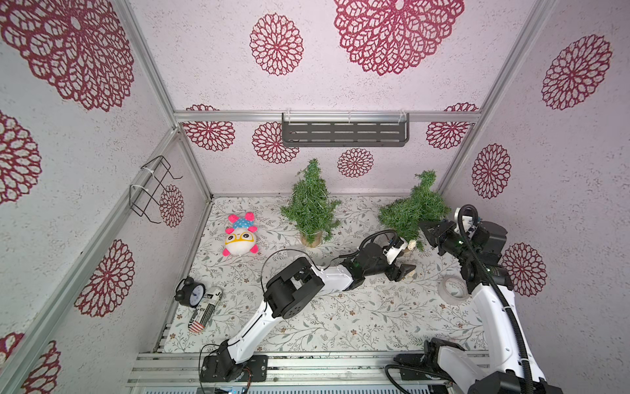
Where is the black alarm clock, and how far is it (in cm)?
(184, 288), 84.4 cm
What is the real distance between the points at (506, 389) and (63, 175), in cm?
94.5
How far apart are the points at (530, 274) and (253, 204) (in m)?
1.098
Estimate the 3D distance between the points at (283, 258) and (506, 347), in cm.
74.3
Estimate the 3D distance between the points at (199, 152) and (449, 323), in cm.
120.2
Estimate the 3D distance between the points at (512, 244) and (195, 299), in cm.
112.6
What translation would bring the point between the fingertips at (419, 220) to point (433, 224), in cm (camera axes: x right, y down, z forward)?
2.8, 1.0, -3.3
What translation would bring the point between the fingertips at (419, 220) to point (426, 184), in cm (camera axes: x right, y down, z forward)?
3.1, -11.5, 2.1
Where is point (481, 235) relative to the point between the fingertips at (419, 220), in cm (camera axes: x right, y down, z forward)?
6.9, 3.3, -17.9
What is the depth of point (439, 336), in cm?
82.0
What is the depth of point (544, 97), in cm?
71.7
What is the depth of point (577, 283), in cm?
63.0
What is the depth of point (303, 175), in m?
0.770
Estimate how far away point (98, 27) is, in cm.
63.3
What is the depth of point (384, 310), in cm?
87.4
